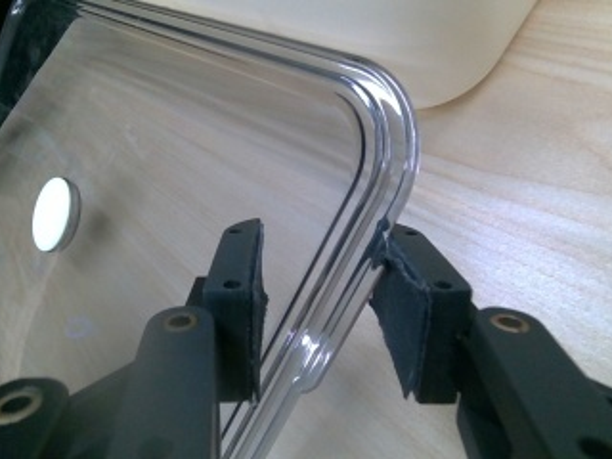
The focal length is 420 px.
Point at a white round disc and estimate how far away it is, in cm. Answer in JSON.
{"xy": [56, 205], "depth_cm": 21.5}
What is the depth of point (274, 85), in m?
0.180
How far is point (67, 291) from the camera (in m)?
0.207
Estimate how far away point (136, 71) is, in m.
0.245
